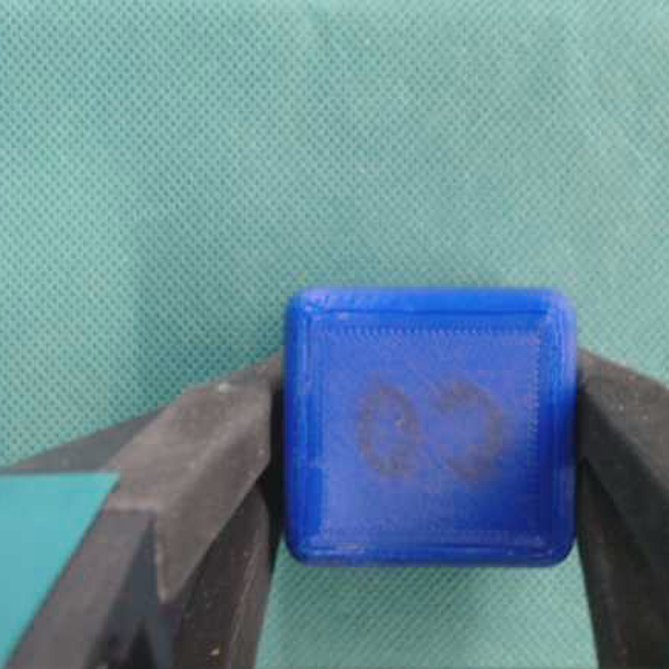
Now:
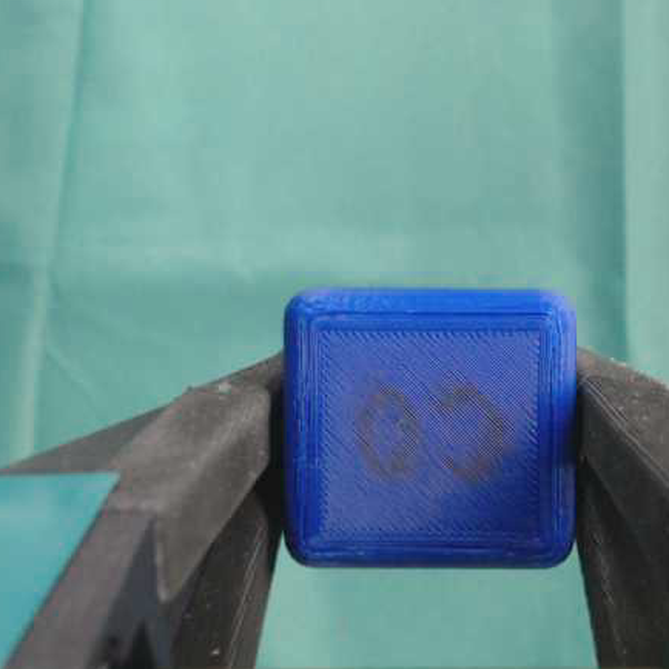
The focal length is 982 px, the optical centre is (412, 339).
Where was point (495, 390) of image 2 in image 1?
moved
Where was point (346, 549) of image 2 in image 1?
moved
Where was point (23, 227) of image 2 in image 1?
out of view
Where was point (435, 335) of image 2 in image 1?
moved
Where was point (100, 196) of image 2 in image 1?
out of view
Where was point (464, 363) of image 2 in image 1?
moved
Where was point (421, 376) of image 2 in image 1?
moved
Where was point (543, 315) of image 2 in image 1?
moved
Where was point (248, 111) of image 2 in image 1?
out of view
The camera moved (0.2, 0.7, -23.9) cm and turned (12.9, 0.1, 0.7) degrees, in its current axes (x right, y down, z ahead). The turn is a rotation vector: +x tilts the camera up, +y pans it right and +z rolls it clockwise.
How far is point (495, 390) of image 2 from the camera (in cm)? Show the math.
Same point in image 1: it moved, so can't triangulate
Depth ≈ 13.4 cm
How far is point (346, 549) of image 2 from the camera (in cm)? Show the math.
Same point in image 1: it moved, so can't triangulate
Depth ≈ 13.5 cm
